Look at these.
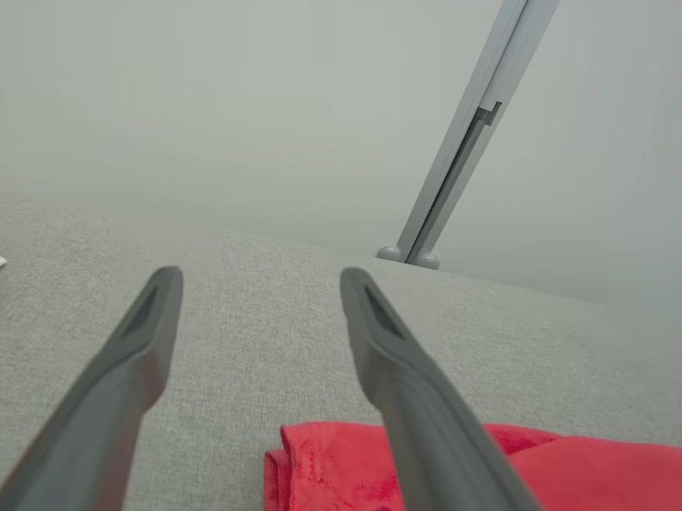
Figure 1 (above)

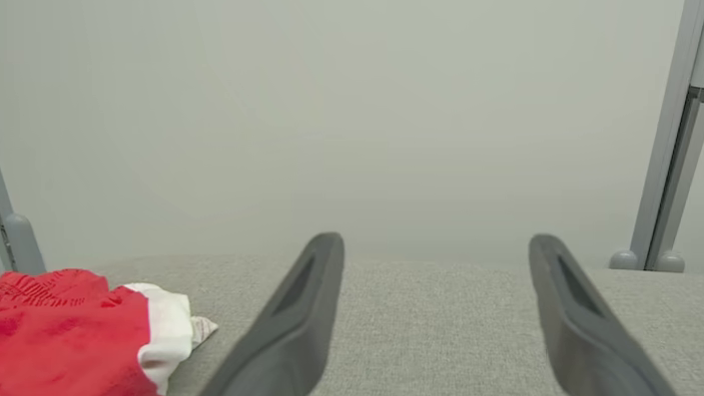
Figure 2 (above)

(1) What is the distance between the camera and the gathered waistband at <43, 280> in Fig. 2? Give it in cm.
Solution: 39.1 centimetres
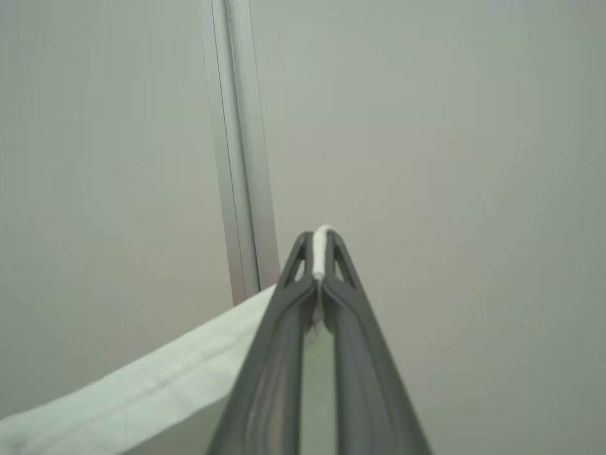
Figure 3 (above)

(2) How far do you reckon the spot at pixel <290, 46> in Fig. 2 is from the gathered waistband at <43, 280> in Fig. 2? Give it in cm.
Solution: 41.0 centimetres
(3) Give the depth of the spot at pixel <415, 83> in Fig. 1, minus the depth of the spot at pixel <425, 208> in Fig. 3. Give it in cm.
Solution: 21.6 centimetres
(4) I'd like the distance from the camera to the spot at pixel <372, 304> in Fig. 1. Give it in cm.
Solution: 9.2 centimetres
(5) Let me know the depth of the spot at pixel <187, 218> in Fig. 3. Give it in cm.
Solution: 47.1 centimetres
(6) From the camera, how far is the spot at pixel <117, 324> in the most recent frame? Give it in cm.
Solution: 47.3 centimetres
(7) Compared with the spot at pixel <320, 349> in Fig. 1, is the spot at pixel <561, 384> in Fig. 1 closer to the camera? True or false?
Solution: false
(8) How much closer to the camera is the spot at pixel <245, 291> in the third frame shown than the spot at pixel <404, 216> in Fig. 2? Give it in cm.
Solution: 27.1 centimetres
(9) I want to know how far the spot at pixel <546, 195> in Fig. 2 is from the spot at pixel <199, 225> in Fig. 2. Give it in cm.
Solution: 53.6 centimetres
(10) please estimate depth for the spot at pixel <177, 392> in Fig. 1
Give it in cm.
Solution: 21.0 centimetres
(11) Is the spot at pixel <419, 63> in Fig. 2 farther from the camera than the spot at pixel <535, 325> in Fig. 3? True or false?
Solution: true
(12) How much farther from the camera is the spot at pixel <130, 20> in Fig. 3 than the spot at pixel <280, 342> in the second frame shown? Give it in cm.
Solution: 40.4 centimetres
